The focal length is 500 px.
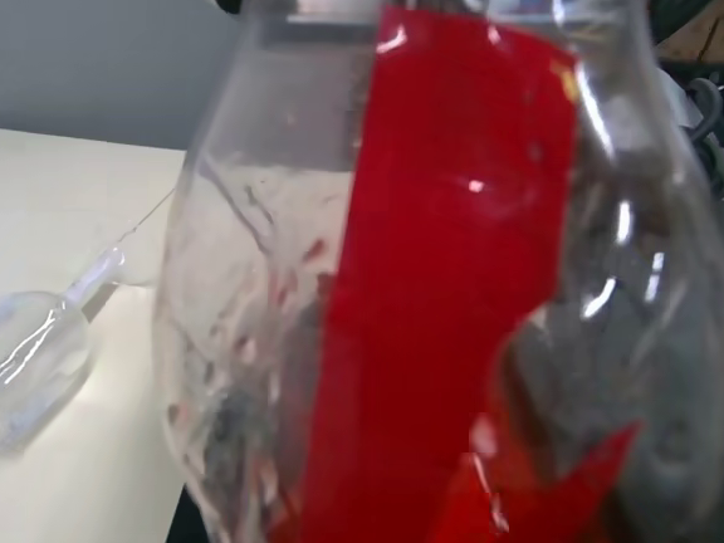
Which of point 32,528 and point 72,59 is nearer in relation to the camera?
point 32,528

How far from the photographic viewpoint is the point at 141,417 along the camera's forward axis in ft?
1.011

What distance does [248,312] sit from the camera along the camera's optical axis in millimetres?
182

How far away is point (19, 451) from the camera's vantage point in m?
0.278

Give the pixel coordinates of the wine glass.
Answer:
[15, 367]

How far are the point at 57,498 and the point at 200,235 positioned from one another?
173 mm

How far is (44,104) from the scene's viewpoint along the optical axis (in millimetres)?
735

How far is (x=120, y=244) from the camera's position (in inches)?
18.65

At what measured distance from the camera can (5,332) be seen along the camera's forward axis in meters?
0.349

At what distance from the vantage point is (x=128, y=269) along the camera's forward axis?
43.7 cm

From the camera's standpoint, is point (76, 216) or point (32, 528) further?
point (76, 216)

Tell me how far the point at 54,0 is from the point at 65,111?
0.501ft

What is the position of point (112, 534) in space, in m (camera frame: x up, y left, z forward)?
(-0.136, 0.128, 0.248)

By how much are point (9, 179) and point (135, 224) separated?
207 millimetres

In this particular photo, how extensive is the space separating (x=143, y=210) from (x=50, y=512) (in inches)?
13.91

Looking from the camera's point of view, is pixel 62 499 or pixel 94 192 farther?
pixel 94 192

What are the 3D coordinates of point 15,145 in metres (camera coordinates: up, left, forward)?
(0.176, 0.481, 0.668)

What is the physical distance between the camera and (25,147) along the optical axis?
2.174ft
